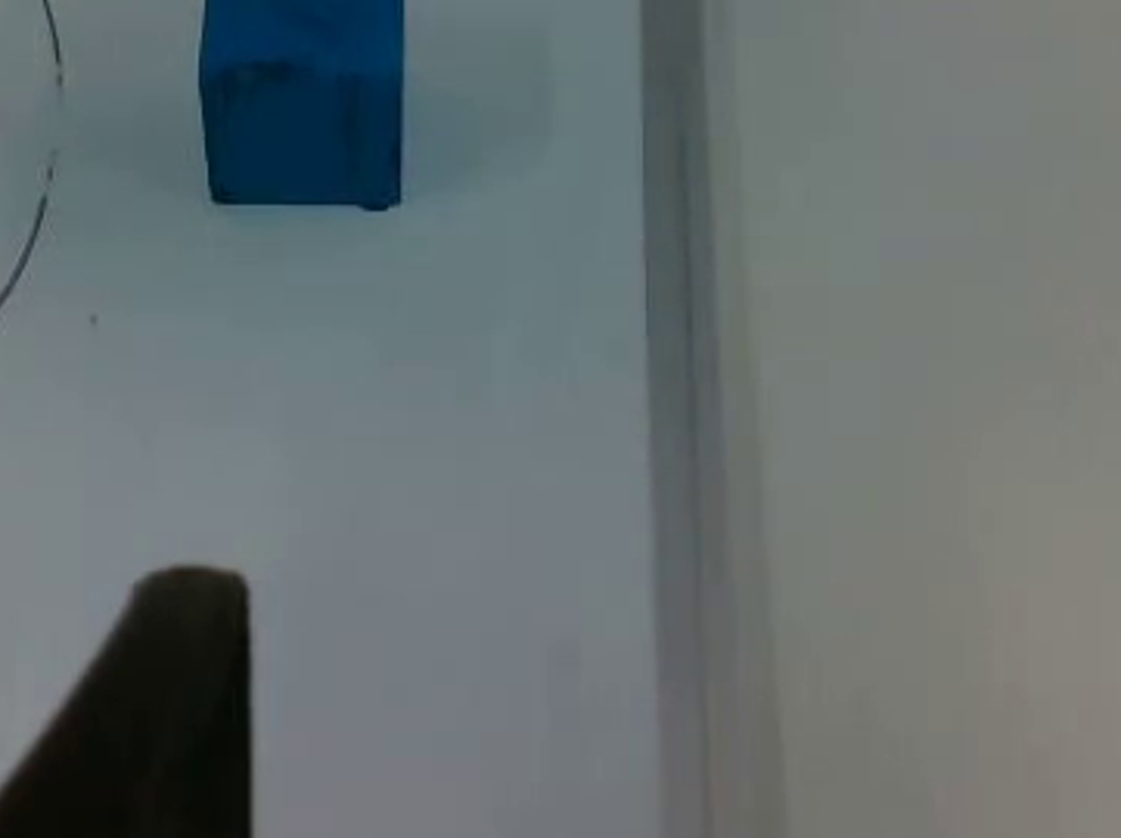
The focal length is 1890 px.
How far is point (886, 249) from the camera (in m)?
0.471
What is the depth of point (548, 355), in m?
0.451
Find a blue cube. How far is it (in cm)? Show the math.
Pixel: (302, 29)
Edge pixels: (200, 71), (402, 71)
Apparent size = 402 - 200 = 202 px
Real size ~ 4.8 cm
Depth = focal length * real size / apparent size = 1890 * 4.8 / 202 = 44.9 cm
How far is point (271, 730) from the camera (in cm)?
39.2
